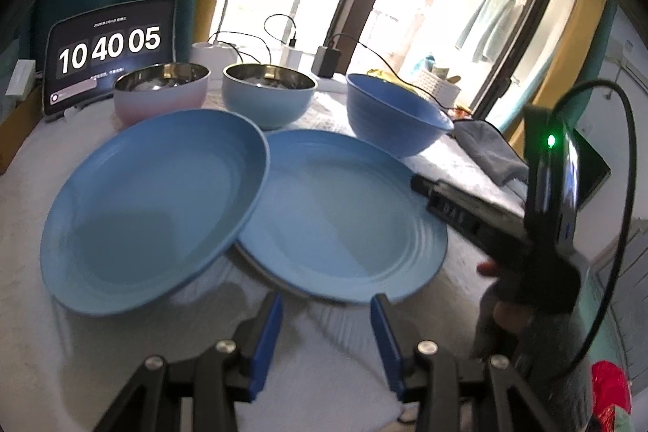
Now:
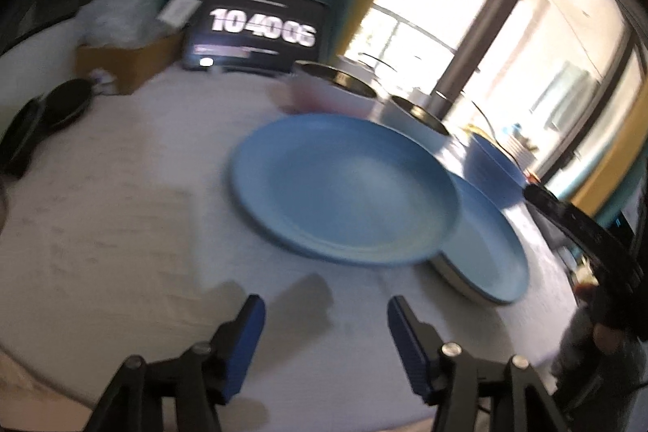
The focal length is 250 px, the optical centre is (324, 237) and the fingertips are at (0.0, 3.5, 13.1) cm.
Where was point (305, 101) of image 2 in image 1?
[126, 116]
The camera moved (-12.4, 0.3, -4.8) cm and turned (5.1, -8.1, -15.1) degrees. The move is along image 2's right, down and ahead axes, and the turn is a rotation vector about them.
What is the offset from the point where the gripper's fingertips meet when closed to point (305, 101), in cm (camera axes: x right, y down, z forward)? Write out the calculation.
Match in image 1: (126, 116)
Lens distortion: too large to triangulate
Depth ~ 26.2 cm
Right of the camera ~ -2.1 cm
Down from the camera ~ -15.9 cm
From the fingertips = (right, down, depth) - fingertips = (-2.1, -15.9, 26.2) - (0.0, 3.5, 13.1) = (-2.1, -19.4, 13.1) cm
Is that point where the fingertips would close? no
